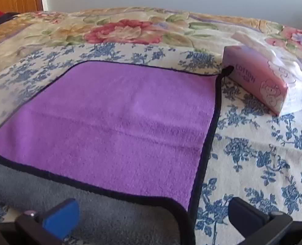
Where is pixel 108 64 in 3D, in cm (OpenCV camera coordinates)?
(-8.3, -11.7, 43.6)

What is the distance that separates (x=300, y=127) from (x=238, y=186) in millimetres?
170

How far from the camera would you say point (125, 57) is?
0.47 meters

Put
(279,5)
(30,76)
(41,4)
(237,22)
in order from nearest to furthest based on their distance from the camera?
(30,76) → (237,22) → (279,5) → (41,4)

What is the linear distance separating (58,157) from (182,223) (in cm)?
15.8

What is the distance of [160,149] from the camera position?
9.85 inches

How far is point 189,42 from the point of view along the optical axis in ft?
1.99

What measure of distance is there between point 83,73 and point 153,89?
0.478ft

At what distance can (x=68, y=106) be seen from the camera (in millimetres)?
318

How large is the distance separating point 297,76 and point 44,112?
368 millimetres

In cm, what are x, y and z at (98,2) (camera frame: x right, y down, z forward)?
(-42.1, -99.1, 163.9)

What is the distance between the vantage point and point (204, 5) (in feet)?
4.70

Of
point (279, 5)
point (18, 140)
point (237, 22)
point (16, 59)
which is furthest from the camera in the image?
point (279, 5)

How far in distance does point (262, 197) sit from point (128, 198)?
133 millimetres

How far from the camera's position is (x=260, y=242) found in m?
0.06

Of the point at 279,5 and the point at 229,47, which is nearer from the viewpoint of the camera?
the point at 229,47

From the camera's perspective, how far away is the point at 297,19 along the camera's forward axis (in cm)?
123.3

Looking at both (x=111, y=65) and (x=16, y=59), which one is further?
(x=16, y=59)

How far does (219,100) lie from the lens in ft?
1.07

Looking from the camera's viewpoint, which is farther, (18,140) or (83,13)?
(83,13)

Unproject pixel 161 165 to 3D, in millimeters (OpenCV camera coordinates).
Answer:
(10, 44, 231)

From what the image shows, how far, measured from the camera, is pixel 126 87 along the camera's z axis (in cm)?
35.9

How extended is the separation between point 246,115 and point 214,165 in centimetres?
11.5
